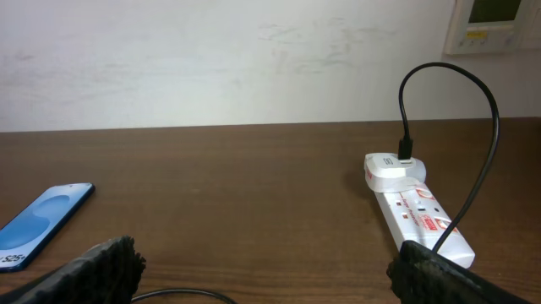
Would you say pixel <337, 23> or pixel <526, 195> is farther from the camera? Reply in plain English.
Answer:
I think pixel <337, 23>.
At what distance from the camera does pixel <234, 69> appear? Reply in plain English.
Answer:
I'd estimate 23.0 inches.
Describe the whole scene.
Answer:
A brown wooden surface stands against a pale wall, with a phone with a blue screen on the left and a white power strip on the right. A charger with a black cable is plugged into the strip, and part of a white panel with a dark display is on the wall above. Two dark, textured gripper fingers come in from the bottom edge.
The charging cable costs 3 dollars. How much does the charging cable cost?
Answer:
3 dollars
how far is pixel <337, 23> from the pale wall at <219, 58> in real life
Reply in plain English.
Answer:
That's roughly 9.8 inches.
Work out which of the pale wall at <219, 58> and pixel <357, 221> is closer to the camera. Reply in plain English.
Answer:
Looks like pixel <357, 221>.
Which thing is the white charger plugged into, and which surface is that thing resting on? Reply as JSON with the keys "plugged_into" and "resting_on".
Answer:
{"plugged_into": "white power strip", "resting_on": "brown wooden table"}
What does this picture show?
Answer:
A robot gripper's dark fingers reach over a brown wooden surface holding a phone and a white power strip with a charger and black cable.
